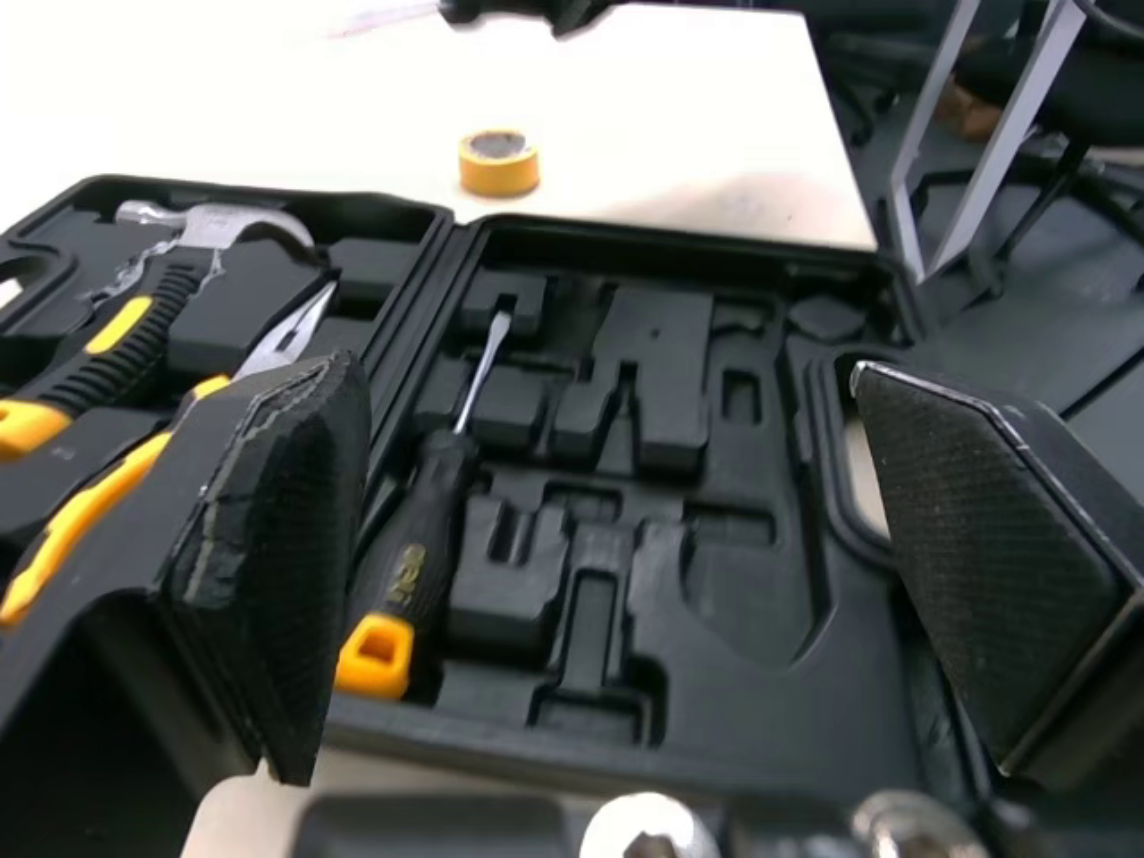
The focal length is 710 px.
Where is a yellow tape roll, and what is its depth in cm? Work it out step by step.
Pixel: (499, 161)
Endpoints: (460, 163), (538, 163)
Size in the image = 538 - 460 = 78 px
Real size ≈ 4.4 cm
Depth = focal length · real size / size in the image = 710 · 4.4 / 78 = 40.1 cm
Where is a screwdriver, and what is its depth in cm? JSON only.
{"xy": [419, 555], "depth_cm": 19.1}
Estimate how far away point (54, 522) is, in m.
0.197
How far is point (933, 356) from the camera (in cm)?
26.8
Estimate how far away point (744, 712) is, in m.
0.168
